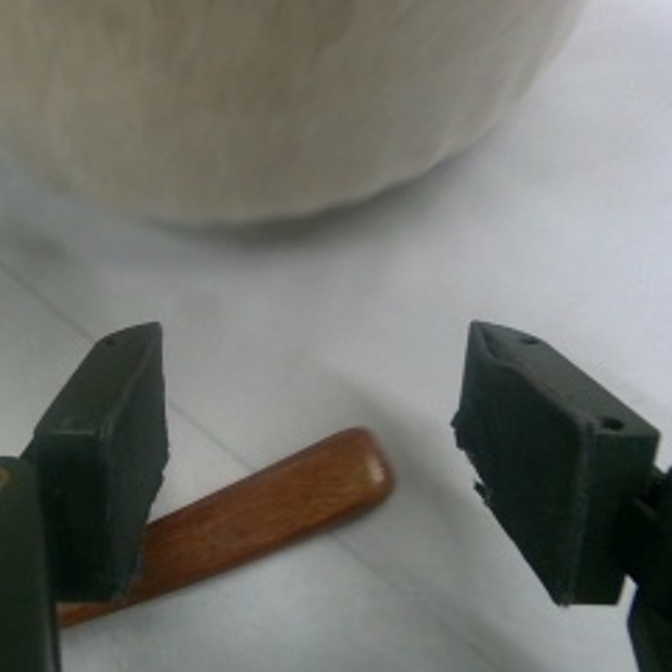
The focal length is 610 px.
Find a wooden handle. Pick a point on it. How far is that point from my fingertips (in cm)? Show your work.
Where the fingertips would meet: at (307, 382), depth ≈ 11.2 cm
Wooden handle: at (256, 511), depth ≈ 11.4 cm
Ahead = object depth - fingertip depth = 11.4 - 11.2 = 0.2 cm
Right of the fingertips ≈ -0.9 cm
Down from the fingertips ≈ 2.5 cm
Total distance = sqrt(ahead^2 + right^2 + down^2) = sqrt(0.2^2 + (-0.9)^2 + 2.5^2) = 2.7 cm
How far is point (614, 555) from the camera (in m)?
0.071
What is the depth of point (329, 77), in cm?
9.5
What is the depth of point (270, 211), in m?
0.130
